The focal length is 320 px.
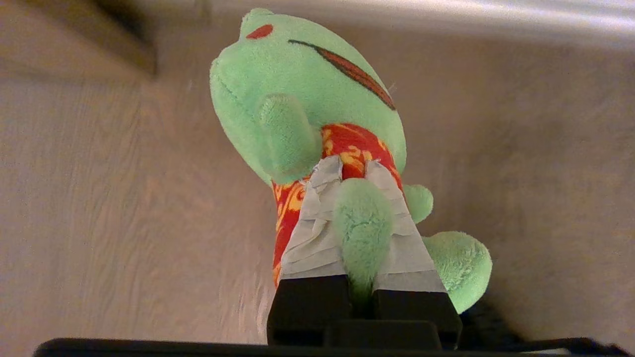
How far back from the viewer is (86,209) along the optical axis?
0.522 metres

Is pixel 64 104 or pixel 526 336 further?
pixel 526 336

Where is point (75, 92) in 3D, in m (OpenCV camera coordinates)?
(-0.383, -0.142, 0.501)

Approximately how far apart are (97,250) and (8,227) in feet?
0.456

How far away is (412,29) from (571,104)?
1.149ft

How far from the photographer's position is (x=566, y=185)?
0.636 metres

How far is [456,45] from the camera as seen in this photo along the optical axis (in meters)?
0.580

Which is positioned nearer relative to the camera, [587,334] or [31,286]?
[31,286]

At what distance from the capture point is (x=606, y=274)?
2.184 ft

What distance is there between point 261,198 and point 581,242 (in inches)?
25.57

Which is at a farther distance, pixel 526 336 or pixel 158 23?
pixel 526 336

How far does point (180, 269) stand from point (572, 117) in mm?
789

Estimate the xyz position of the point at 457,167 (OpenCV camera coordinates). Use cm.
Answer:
(26.0, -2.8, 60.2)

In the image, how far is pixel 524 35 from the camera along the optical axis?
58.7 cm

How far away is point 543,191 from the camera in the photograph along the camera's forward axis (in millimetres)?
630

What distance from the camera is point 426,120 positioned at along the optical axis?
586 mm

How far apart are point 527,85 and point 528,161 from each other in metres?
0.145

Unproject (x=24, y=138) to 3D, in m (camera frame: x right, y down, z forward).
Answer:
(-0.462, -0.070, 0.500)

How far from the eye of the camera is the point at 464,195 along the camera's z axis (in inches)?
23.99

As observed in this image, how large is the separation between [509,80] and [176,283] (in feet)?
2.325

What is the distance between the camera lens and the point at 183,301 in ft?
1.837
